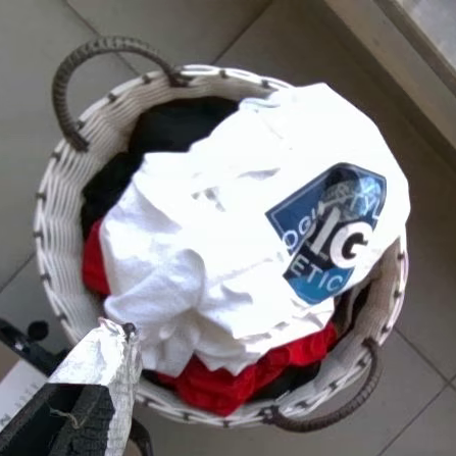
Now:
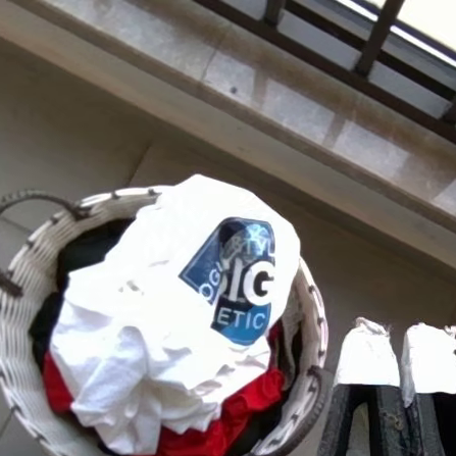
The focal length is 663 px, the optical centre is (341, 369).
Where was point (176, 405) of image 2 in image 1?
[216, 341]
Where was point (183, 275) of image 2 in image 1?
[270, 214]
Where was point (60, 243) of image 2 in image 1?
[146, 103]
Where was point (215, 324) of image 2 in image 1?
[287, 273]
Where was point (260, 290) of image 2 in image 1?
[348, 252]
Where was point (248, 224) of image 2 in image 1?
[362, 176]
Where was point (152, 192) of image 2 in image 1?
[266, 84]
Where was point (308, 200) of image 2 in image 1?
[427, 127]
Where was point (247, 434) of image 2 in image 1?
[277, 383]
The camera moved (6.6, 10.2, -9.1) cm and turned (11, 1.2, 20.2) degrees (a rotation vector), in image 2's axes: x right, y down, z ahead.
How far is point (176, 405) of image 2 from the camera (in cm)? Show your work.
Same point in image 1: (216, 341)
Lens distortion: small
With the camera's turn undone = (216, 341) rotated by (-11, -1.2, -20.2) degrees = (220, 515)
Parallax in y = 515 − 405 = 110 px
Pixels from centre = 515 − 369 = 146 px
Depth = (focal length × move down − pixels from centre × move ahead) ÷ parallax = (663 × 10.2 − 146 × (-9.1)) ÷ 110 = (6762.6 − (-1328.6)) ÷ 110 = 8091.2 ÷ 110 = 73.6 cm
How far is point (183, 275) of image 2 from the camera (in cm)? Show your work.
Same point in image 1: (270, 214)
Lens distortion: small
With the camera's turn undone = (270, 214) rotated by (-11, -1.2, -20.2) degrees = (232, 377)
Parallax in y = 377 − 275 = 102 px
Pixels from centre = 377 − 369 = 8 px
Depth = (focal length × move down − pixels from centre × move ahead) ÷ parallax = (663 × 10.2 − 8 × (-9.1)) ÷ 102 = (6762.6 − (-72.8)) ÷ 102 = 6835.4 ÷ 102 = 67.0 cm
